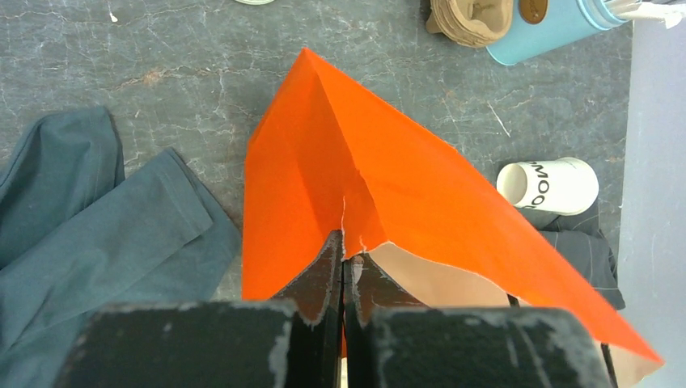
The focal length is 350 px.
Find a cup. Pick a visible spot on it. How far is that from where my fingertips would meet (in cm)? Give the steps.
Where the fingertips would meet: at (344, 239), depth ≈ 14.9 cm
Cup: at (553, 185), depth ≈ 48.0 cm
Ahead = object depth - fingertip depth = 48.0 - 14.9 = 33.1 cm
Right of the fingertips ≈ 28.5 cm
Down from the fingertips ≈ -3.2 cm
Straight-line distance = √(ahead² + right² + down²) = √(33.1² + 28.5² + (-3.2)²) = 43.8 cm
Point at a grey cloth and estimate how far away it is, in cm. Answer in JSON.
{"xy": [110, 238], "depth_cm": 27.6}
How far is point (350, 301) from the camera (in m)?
0.080
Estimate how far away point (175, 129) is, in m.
0.332
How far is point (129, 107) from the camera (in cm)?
31.4
